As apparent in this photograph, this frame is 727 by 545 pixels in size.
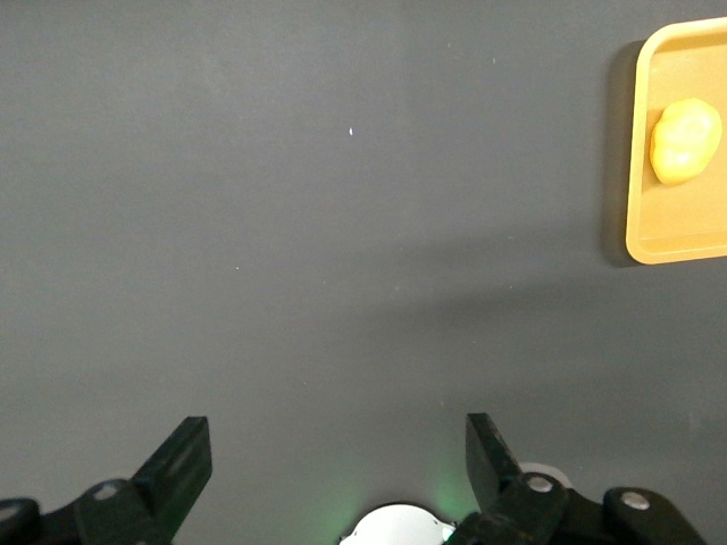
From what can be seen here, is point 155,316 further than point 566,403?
No

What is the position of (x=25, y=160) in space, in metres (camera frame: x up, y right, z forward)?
(0.133, -0.389, 0.497)

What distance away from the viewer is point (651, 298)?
1.831 feet

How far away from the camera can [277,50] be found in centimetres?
47.2

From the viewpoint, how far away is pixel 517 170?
51.2 centimetres

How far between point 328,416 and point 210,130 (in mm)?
389

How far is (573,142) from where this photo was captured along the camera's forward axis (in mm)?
505

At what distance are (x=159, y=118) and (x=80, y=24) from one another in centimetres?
11.7

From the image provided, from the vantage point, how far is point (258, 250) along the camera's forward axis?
532mm

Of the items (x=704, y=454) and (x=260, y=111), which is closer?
(x=260, y=111)

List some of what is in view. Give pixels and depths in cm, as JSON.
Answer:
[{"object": "potato", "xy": [682, 139], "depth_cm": 46.6}]

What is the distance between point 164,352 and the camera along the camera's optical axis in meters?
0.57

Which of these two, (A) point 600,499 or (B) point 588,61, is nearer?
(B) point 588,61

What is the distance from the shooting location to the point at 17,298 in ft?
1.78

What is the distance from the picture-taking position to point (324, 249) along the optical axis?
53.4 centimetres

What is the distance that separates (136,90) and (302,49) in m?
0.19

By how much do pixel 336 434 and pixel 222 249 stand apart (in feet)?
0.96

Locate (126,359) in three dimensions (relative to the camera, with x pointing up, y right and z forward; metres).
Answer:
(-0.106, -0.312, 0.568)
